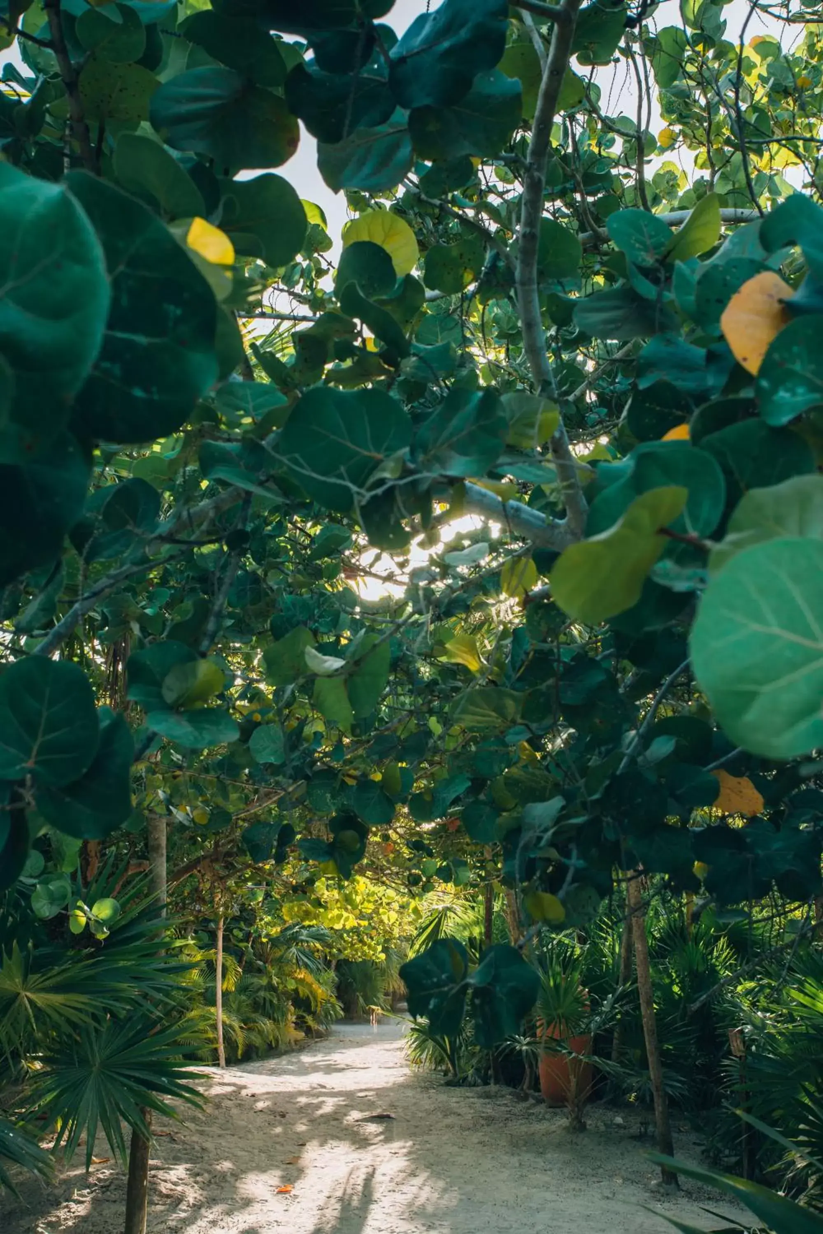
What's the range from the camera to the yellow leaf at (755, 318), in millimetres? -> Depth: 1809 millimetres.
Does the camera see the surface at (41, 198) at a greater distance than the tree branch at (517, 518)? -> no
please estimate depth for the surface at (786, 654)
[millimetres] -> Estimated at 1537 millimetres.
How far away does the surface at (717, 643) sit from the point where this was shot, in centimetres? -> The surface at (717, 643) sits about 154.2 centimetres away.
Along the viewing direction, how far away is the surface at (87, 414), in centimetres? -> Around 167.9 centimetres.
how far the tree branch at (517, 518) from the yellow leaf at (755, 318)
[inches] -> I get 25.8 inches.
